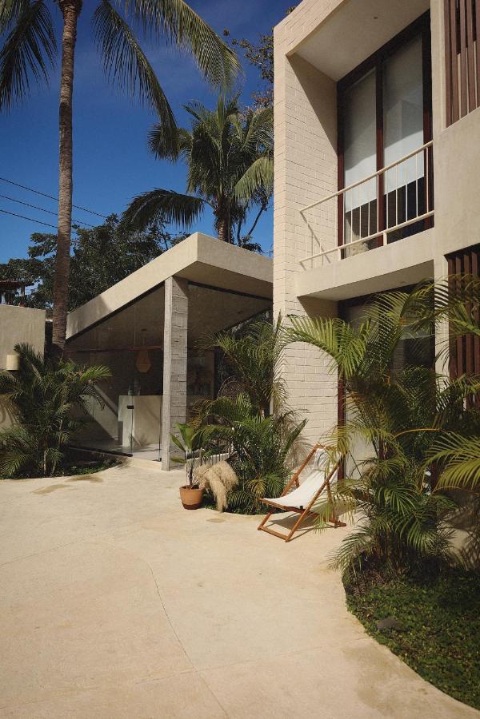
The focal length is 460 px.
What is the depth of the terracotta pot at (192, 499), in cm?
585.5
